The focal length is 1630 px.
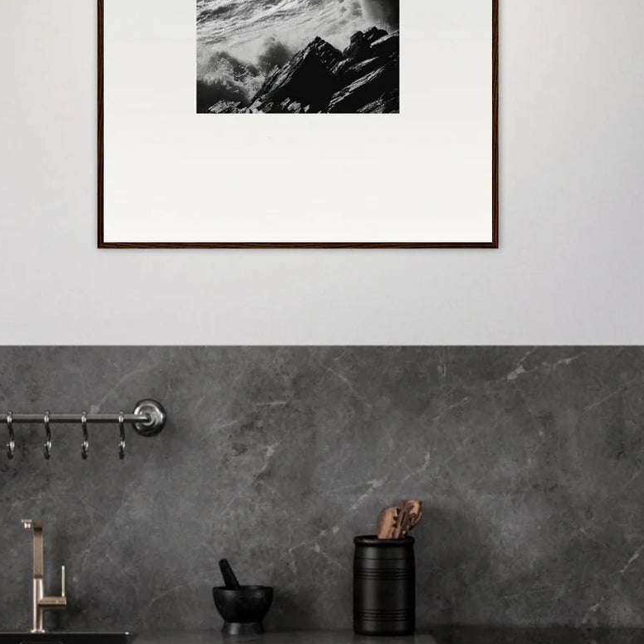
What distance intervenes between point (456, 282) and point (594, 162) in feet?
1.68

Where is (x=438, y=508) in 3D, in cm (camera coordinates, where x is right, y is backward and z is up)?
(32, -455, -52)

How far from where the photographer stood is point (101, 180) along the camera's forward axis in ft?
15.1

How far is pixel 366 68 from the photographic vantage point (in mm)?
4630

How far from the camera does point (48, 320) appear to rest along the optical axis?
15.0 ft

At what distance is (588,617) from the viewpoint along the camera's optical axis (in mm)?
4536

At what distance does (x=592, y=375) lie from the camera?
458cm

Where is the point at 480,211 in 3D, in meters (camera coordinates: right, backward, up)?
(0.44, -4.60, 0.31)

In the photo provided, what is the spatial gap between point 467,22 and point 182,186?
92 centimetres

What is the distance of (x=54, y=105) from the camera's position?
462 cm

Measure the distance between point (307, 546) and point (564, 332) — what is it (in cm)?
94

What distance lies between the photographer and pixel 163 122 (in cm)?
461

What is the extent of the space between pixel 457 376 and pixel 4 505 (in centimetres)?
132

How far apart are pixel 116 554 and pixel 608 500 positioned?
139cm

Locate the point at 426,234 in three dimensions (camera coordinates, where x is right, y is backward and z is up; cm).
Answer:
(29, -460, 24)

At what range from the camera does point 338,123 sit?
4618mm

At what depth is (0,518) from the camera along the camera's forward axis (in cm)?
454

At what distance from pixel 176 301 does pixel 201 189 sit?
12.7 inches
